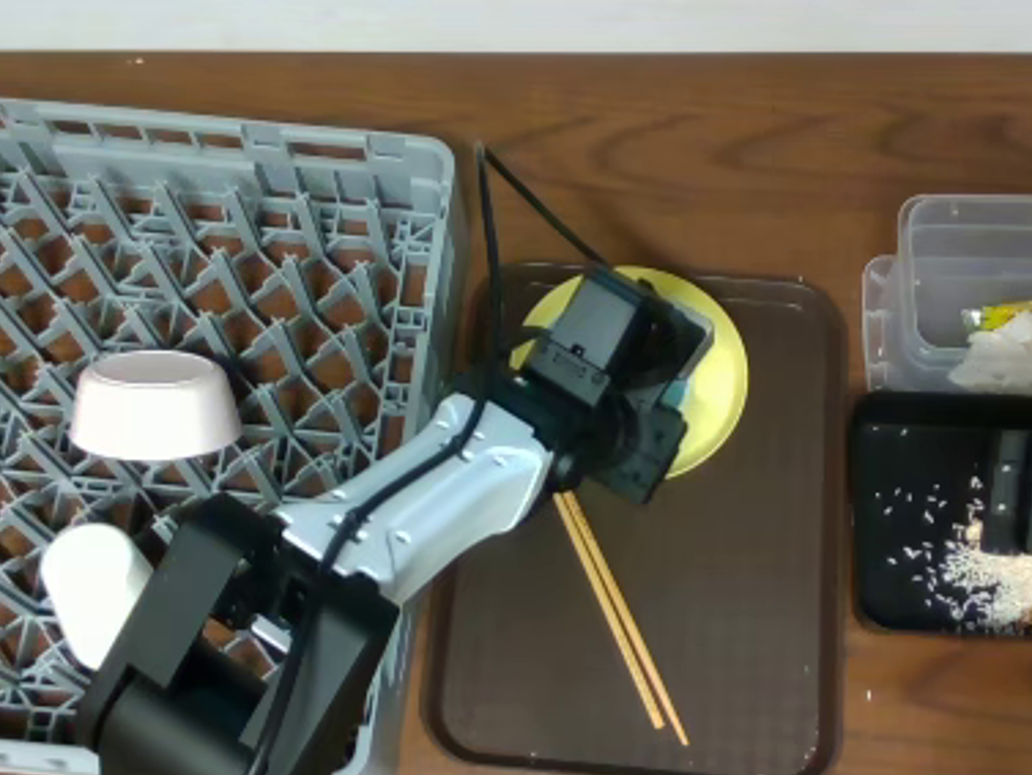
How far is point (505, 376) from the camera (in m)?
0.670
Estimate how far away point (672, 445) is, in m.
0.809
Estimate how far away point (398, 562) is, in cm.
52.1
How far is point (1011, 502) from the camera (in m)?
0.671
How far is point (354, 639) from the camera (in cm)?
47.1
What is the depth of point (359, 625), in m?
0.473
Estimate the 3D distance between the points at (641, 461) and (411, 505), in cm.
29.8
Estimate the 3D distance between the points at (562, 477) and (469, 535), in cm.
7.9
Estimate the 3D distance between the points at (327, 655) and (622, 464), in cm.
38.1
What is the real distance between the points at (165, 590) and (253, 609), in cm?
4.4
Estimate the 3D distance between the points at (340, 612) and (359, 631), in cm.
1.1
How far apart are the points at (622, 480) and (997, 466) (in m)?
0.242
